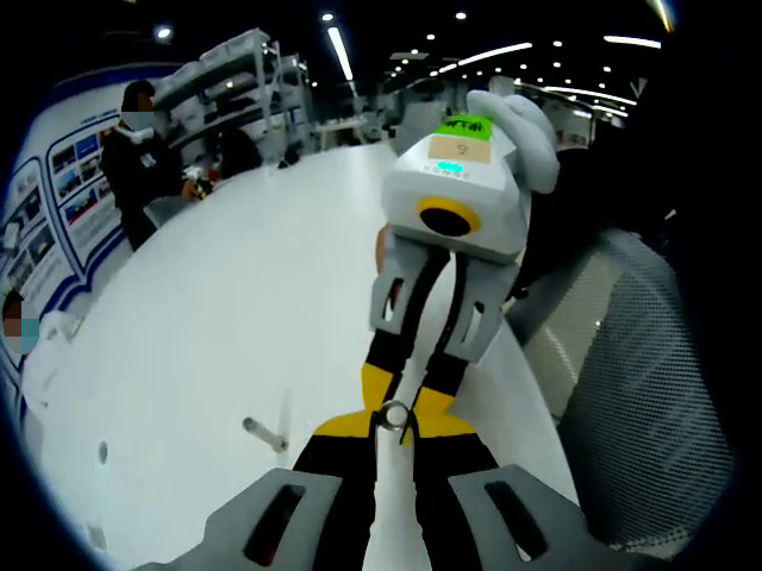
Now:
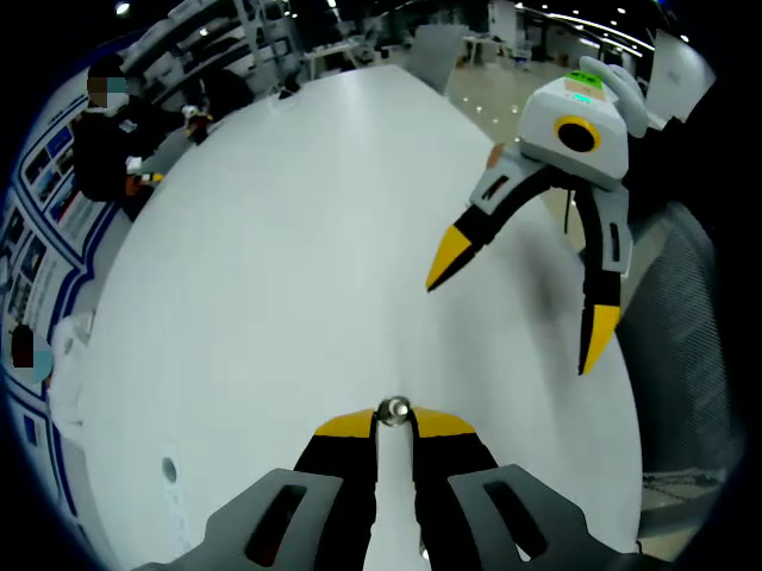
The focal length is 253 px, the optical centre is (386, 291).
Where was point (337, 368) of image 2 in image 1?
[242, 396]
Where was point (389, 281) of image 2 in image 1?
[304, 331]
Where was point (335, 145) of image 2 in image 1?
[304, 216]
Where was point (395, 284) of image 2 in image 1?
[308, 334]
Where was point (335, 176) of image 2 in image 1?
[293, 242]
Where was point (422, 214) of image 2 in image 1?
[351, 277]
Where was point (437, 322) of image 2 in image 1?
[333, 370]
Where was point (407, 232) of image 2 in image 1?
[333, 292]
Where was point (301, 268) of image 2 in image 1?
[242, 314]
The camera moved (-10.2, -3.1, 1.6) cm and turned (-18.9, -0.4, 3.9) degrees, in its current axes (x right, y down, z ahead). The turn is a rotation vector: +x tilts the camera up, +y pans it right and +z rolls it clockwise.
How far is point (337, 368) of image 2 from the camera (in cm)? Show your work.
Same point in image 1: (242, 396)
Lens distortion: too large to triangulate
Depth ≈ 23.9 cm
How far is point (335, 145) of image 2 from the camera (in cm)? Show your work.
Same point in image 1: (304, 216)
Lens distortion: too large to triangulate
Depth ≈ 46.5 cm
